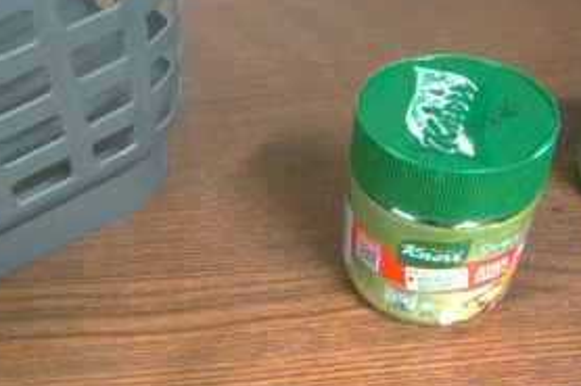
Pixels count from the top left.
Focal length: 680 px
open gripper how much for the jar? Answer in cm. It's about 6.2 centimeters across.
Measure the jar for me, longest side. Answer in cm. Somewhere around 10.1 centimeters.
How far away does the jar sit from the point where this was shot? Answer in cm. It's roughly 21.8 centimeters from the lens.
